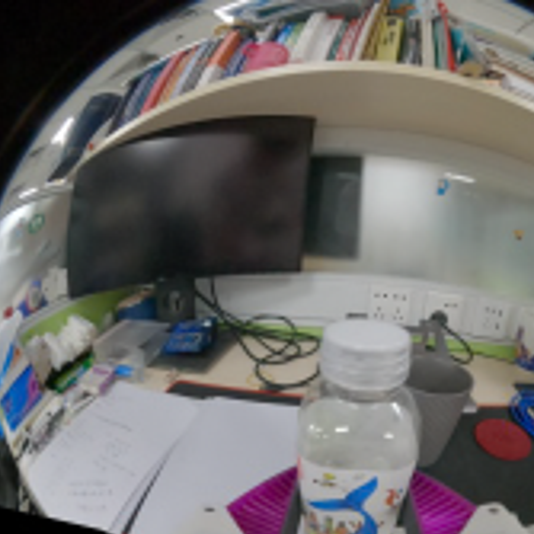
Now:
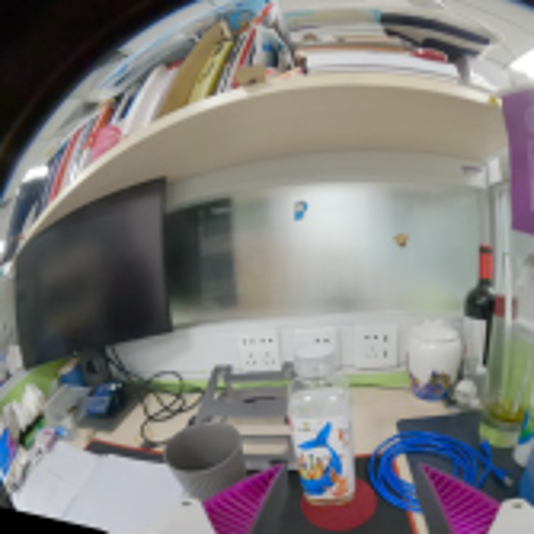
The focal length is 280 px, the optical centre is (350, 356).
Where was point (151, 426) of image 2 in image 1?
[266, 369]
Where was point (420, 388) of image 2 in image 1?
[528, 359]
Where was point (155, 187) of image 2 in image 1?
[301, 124]
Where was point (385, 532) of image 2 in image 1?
out of view
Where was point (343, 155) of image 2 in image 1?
[483, 151]
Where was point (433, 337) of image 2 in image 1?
out of view
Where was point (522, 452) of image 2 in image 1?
out of view
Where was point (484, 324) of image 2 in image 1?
out of view
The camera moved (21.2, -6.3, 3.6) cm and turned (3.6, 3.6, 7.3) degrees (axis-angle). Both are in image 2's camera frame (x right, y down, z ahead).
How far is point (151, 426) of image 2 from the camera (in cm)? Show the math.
In image 1: (266, 369)
Lens distortion: too large to triangulate
Depth ≈ 42.1 cm
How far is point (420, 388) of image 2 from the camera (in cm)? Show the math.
In image 1: (528, 359)
Lens distortion: too large to triangulate
Depth ≈ 47.5 cm
